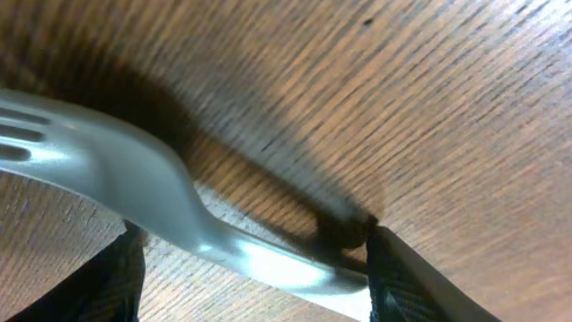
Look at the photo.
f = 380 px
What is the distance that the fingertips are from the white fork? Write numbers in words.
two inches
